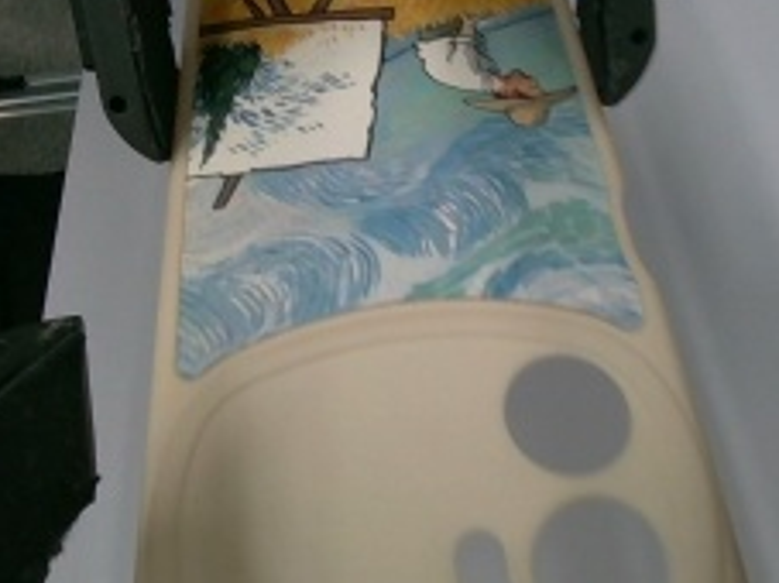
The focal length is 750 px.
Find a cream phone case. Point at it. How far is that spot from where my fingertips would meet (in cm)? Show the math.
Where the fingertips would meet: at (438, 327), depth: about 11.2 cm
Cream phone case: at (437, 522), depth: about 10.4 cm
Ahead = object depth - fingertip depth = 10.4 - 11.2 = -0.8 cm
Right of the fingertips: about -0.1 cm
Down from the fingertips: about 2.7 cm
Total distance = sqrt(ahead^2 + right^2 + down^2) = sqrt((-0.8)^2 + (-0.1)^2 + 2.7^2) = 2.8 cm
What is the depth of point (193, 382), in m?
0.115
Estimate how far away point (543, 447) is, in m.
0.108
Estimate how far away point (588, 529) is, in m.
0.103
